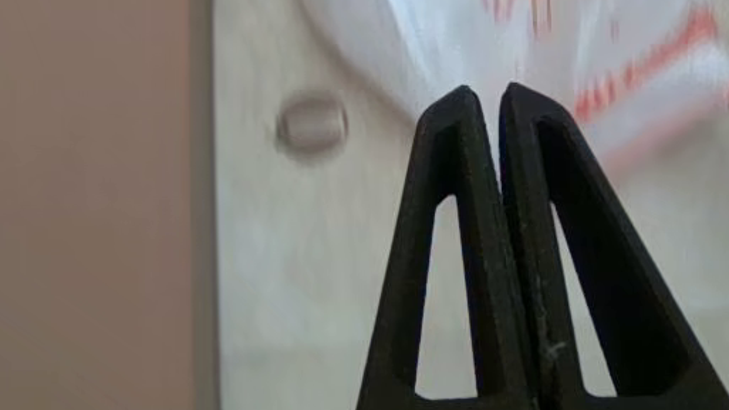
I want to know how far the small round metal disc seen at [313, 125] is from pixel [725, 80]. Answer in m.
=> 0.325 m
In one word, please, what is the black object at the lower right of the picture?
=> Gripper
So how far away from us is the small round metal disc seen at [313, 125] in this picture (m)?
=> 0.765 m
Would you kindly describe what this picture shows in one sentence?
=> A black two-fingered gripper points over a pale surface with a small, blurry, roundish grey object and a shiny whitish item with red markings, beside a plain brownish area on the left.
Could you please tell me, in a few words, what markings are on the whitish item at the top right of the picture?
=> Red printed-looking markings
